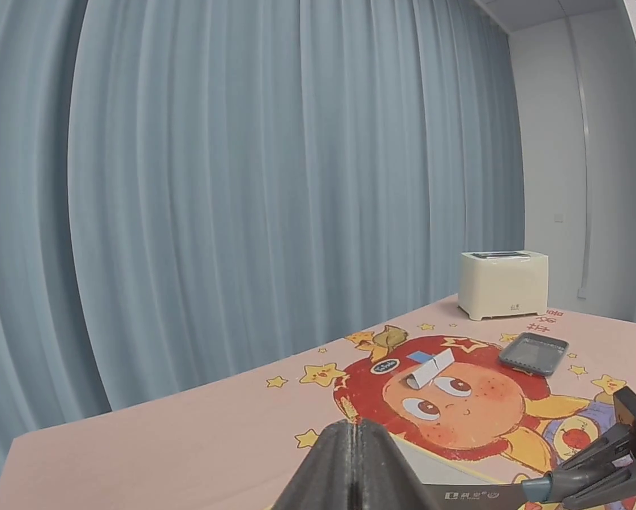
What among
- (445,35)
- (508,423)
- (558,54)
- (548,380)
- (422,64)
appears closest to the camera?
(508,423)

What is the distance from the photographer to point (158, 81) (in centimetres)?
81.7

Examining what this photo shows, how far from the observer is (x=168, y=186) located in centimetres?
90.2

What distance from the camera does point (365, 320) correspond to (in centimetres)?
139.3

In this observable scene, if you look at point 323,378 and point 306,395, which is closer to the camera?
point 306,395

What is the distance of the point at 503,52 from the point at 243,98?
8.684 ft

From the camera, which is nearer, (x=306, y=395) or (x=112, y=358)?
(x=306, y=395)

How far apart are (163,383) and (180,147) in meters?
0.764

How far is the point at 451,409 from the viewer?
354 millimetres

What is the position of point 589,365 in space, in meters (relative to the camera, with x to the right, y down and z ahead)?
(0.485, 0.192, 0.377)

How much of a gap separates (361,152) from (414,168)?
0.361 m

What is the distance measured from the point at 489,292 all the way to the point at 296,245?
2.344 feet

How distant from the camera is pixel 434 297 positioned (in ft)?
5.397

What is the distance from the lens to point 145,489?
243 mm

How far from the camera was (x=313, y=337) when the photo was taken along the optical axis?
1185 mm

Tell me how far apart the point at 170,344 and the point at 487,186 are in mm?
2174

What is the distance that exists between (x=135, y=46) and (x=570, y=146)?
121.37 inches

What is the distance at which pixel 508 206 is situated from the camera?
2.192m

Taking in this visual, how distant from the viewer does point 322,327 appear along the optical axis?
121.4cm

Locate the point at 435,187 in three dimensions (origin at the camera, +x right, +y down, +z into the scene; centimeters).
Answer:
(66.2, -39.1, 157.8)

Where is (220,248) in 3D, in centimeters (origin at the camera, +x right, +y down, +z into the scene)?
(-32.6, -2.3, 96.8)

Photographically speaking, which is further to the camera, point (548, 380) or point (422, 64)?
point (422, 64)

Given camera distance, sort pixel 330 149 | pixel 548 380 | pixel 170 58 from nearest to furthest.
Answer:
pixel 548 380, pixel 170 58, pixel 330 149
